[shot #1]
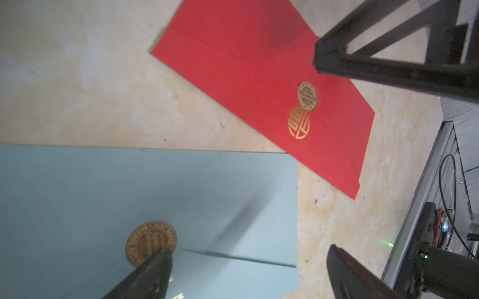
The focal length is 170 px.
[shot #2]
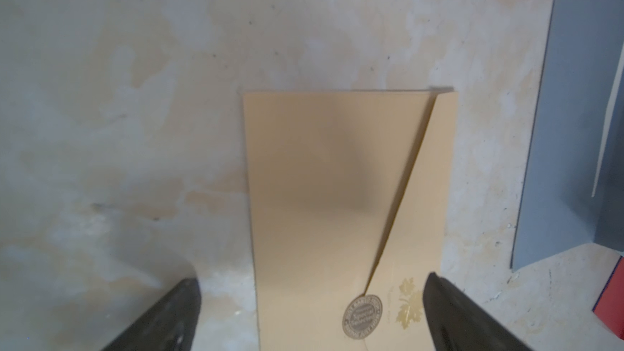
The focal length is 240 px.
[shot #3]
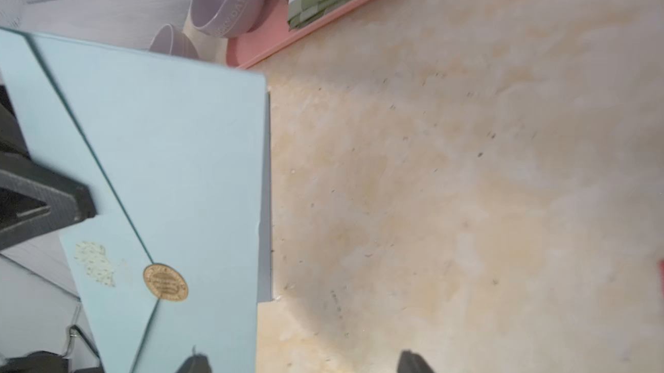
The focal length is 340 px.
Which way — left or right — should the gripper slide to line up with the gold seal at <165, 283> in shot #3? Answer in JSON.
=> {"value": "left"}
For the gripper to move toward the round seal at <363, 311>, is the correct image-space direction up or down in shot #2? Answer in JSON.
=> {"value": "down"}
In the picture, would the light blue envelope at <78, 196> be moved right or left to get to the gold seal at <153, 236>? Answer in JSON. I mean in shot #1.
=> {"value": "right"}
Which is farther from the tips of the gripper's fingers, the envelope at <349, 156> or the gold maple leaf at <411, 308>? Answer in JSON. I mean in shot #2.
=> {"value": "gold maple leaf"}
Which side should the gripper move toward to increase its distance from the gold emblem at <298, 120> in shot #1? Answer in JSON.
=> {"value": "left"}
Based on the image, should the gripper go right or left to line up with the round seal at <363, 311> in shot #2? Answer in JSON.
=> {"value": "right"}
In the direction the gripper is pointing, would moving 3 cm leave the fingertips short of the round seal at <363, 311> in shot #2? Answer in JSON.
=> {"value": false}
